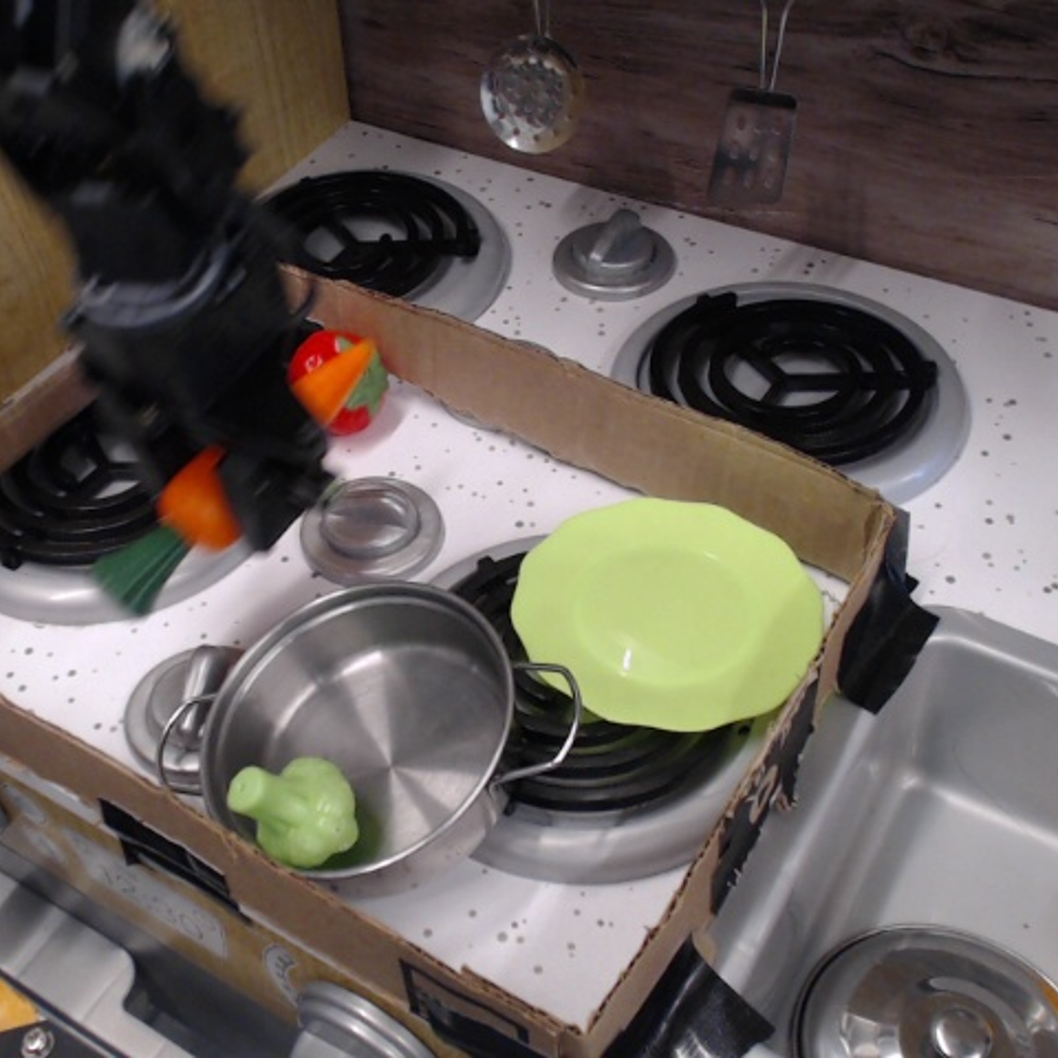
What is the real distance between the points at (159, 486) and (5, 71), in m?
0.197
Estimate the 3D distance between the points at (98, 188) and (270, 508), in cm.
11.5
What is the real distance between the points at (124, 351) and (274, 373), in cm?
4.2
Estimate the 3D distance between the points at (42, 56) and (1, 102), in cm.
1.6
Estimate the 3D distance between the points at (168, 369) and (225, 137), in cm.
6.4
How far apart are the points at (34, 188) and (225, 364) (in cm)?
7.4
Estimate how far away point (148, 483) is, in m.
0.439
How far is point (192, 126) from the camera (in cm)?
32.4
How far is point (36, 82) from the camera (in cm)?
25.9
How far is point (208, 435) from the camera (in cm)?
40.2
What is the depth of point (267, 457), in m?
0.388
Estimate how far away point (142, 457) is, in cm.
42.2
